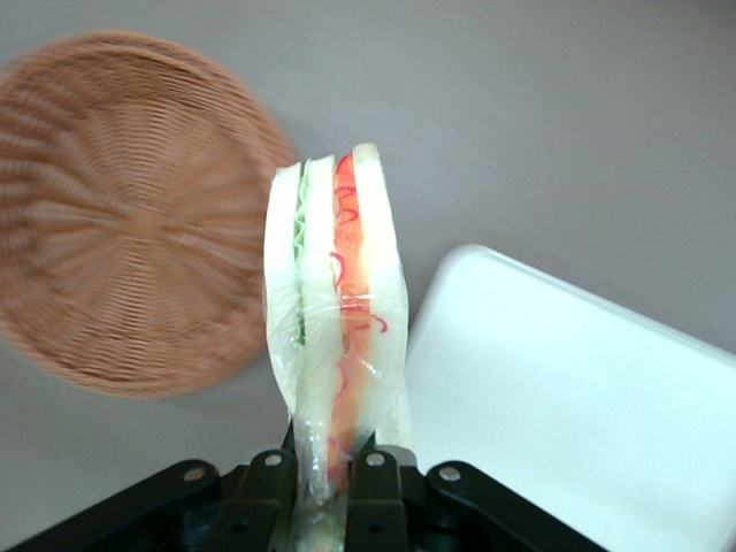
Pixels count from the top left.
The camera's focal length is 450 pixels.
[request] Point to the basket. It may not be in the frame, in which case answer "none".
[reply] column 127, row 220
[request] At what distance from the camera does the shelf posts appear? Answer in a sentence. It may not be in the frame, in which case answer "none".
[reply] none
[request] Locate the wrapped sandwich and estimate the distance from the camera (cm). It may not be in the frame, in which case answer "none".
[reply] column 334, row 311, 13.6 centimetres
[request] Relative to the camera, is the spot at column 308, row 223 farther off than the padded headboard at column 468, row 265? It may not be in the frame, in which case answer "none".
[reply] none
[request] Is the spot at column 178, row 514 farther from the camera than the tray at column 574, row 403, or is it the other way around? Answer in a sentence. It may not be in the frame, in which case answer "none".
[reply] It's the tray at column 574, row 403.
